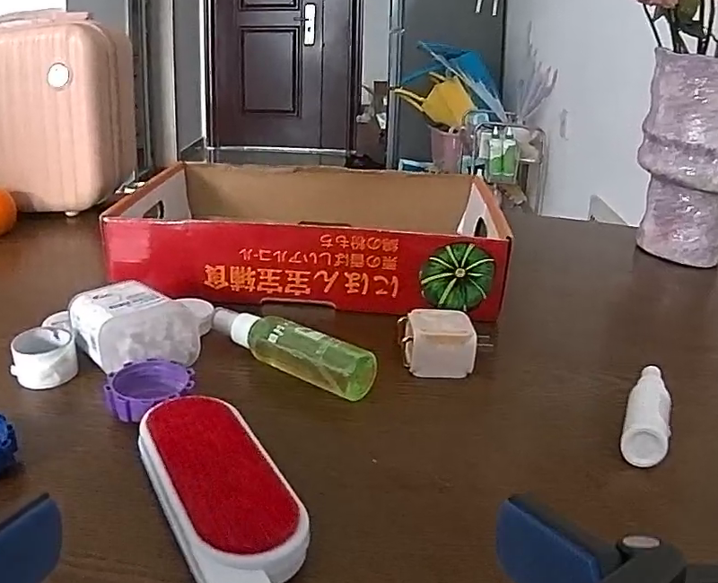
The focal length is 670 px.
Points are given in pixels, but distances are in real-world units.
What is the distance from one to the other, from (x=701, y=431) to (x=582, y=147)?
1.570m

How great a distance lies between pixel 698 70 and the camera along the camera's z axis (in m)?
0.633

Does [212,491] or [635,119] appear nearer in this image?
[212,491]

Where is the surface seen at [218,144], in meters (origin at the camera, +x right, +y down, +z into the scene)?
(-1.076, -1.156, 5.066)

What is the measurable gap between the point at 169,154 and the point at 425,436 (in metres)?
4.159

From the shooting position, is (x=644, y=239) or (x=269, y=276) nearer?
(x=269, y=276)

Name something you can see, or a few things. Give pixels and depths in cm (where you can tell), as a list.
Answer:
- empty red cardboard box [307,256]: 51.7 cm
- beige cube [439,343]: 43.7 cm
- red lint brush [226,480]: 29.0 cm
- small white bottle [645,417]: 36.6 cm
- purple cap [150,390]
- green bottle [311,359]: 41.6 cm

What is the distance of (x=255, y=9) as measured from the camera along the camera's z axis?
183.65 inches

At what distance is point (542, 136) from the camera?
220.3 centimetres

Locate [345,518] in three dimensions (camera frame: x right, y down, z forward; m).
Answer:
(-0.005, 0.110, 0.313)

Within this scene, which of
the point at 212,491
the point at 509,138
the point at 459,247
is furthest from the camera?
the point at 509,138

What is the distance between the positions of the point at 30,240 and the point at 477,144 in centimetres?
178.8

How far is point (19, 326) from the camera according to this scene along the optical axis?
482mm

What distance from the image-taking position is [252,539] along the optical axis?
0.844ft

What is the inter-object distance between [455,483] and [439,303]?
0.208 m

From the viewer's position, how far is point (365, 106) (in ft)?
15.774

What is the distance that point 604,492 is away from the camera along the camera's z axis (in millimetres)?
339

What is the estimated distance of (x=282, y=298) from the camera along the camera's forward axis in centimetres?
53.5
